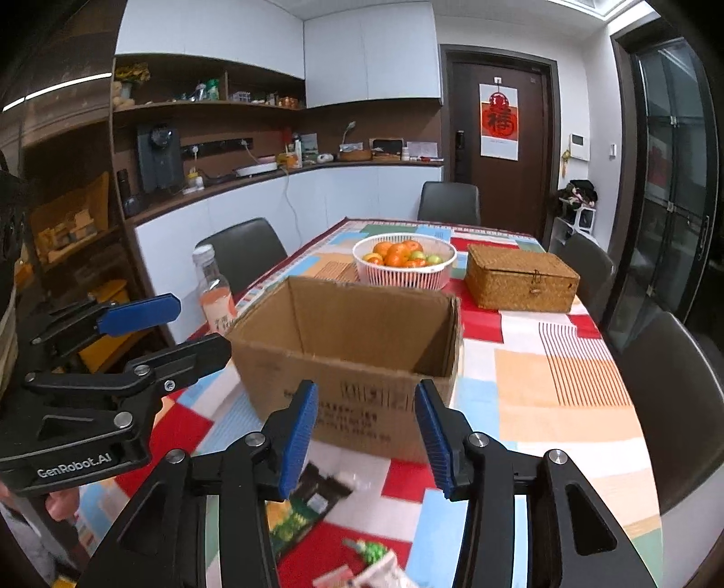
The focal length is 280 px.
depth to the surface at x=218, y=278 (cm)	44
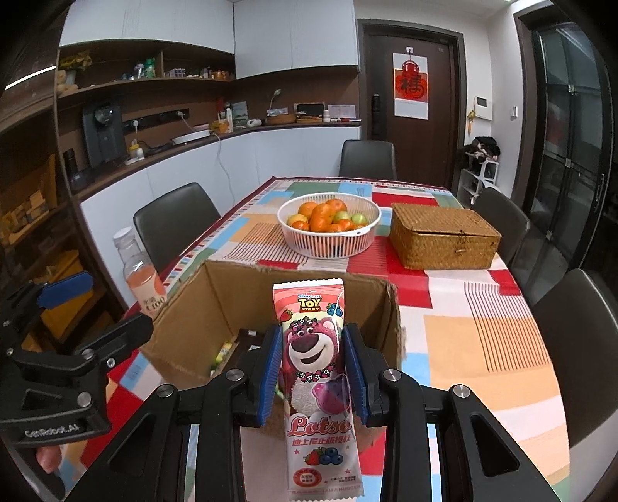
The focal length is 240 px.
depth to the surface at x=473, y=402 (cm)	5
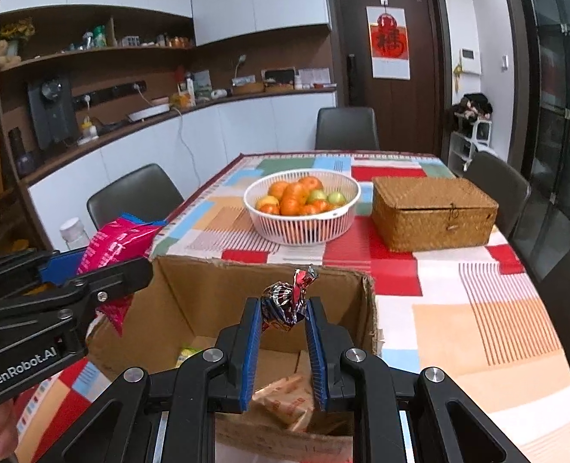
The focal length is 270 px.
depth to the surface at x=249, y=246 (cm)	54
